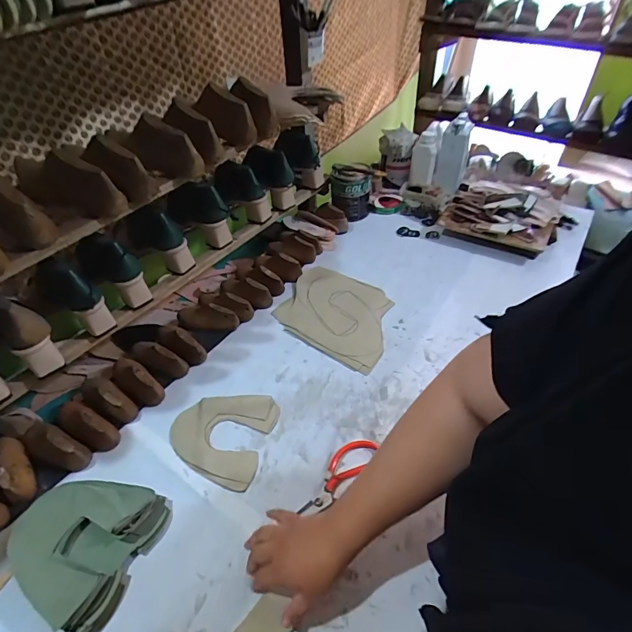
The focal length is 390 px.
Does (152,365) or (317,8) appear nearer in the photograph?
(152,365)

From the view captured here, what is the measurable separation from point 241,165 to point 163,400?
532 mm

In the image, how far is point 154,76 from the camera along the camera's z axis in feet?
3.118

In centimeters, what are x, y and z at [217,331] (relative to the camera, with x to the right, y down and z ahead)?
(-20.8, 3.2, 82.8)

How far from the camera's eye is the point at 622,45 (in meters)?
1.051

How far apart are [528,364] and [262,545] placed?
39.7 centimetres

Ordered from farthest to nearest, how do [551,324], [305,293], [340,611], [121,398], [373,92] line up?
[373,92] > [305,293] > [121,398] > [340,611] > [551,324]

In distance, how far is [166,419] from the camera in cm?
69.9

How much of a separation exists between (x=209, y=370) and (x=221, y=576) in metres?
0.354

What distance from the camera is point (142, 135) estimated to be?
68.6 cm

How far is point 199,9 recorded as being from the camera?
974mm

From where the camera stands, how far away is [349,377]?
749 mm

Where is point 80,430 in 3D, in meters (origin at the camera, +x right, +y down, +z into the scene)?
(-0.394, 0.191, 0.654)

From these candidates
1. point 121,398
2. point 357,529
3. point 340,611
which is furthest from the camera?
point 121,398

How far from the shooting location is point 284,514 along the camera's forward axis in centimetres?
53.7

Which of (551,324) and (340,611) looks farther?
(340,611)

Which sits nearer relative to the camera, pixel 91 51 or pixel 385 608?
pixel 385 608

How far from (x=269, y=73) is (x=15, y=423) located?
1153 millimetres

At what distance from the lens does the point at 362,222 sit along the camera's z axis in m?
1.109

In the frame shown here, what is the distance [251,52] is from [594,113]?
1010 millimetres

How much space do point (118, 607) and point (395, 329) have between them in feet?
2.081

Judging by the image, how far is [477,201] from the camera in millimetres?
1019

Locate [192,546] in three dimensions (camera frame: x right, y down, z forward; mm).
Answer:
(-174, 326, 551)
